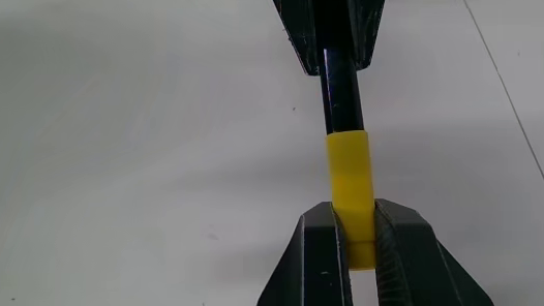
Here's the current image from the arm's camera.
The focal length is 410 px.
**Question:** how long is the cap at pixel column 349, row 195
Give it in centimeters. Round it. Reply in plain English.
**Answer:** Around 3 cm long.

